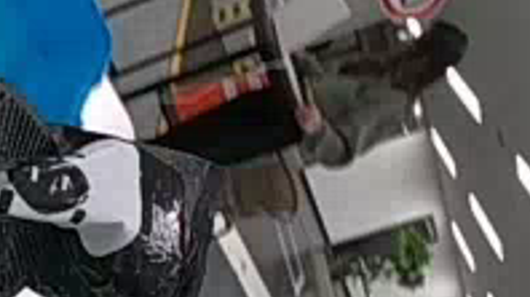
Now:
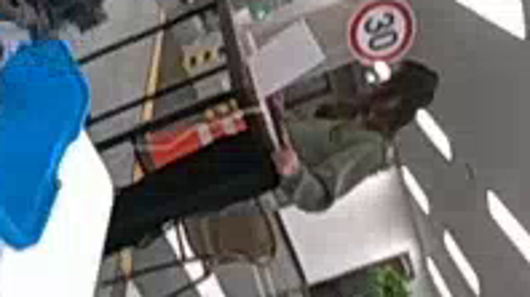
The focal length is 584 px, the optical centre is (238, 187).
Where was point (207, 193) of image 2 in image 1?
[230, 147]
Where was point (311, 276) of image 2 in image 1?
[334, 236]
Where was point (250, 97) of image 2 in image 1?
[274, 54]
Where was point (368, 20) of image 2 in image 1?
out of view
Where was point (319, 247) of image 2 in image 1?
[342, 207]
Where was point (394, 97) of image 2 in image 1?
[422, 57]
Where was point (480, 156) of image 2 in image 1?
[511, 122]
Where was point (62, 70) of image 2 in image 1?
[87, 19]
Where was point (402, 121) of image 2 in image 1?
[428, 82]
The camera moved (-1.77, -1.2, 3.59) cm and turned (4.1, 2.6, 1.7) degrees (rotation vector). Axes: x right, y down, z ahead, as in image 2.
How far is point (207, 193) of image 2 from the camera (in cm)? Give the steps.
Same point in image 1: (230, 147)
Lens distortion: small
Without the rotation = (230, 147) rotated by (-4.1, -2.6, -1.7) degrees = (203, 189)
Disparity in x = 203 − 207 = -4 px, too small to triangulate
Depth by eye ≈ 206.4 cm
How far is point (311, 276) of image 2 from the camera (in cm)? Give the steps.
Same point in image 1: (334, 236)
Lens distortion: small
Without the rotation = (334, 236) rotated by (-4.1, -2.6, -1.7) degrees = (310, 275)
Disparity in x = 310 − 311 = -1 px, too small to triangulate
Depth by eye ≈ 829.9 cm
